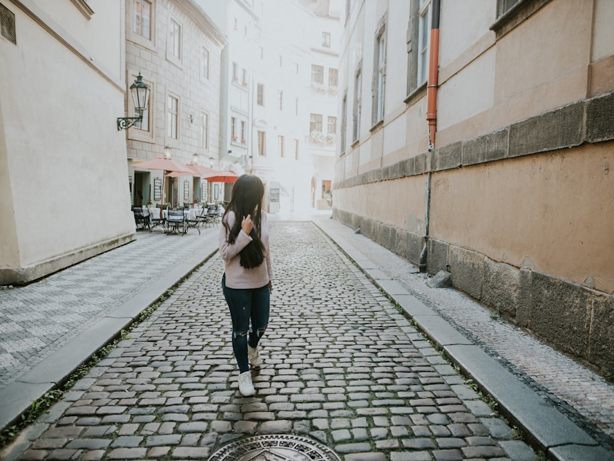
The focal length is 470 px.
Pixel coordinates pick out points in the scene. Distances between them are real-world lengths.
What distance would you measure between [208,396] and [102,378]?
1042 mm

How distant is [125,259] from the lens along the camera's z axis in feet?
32.8

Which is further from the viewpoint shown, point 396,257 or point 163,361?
point 396,257

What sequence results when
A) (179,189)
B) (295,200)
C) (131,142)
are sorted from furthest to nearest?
(295,200) > (179,189) > (131,142)

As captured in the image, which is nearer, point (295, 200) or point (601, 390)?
point (601, 390)

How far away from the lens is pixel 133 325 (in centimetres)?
554

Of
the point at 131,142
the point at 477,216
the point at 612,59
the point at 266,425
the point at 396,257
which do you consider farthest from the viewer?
the point at 131,142

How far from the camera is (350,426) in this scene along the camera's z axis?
323cm

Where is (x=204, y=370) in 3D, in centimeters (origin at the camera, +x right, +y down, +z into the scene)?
(-91, 125, 421)

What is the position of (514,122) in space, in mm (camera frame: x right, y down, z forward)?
(2487, -1293, 5572)

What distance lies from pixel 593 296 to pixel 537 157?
170 centimetres

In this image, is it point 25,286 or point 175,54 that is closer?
point 25,286

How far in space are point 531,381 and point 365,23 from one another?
16339mm

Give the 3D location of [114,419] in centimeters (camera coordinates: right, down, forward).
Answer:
(-135, 133, 331)

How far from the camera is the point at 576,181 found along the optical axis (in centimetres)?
430

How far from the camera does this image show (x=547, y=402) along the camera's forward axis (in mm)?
3361

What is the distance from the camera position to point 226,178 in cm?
2165

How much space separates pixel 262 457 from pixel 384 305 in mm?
4119

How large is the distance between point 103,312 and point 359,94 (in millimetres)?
14750

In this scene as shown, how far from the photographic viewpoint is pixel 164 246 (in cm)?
1261

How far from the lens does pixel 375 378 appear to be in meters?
4.05

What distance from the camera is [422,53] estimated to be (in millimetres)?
10204

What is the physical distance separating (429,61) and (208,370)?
23.8 ft
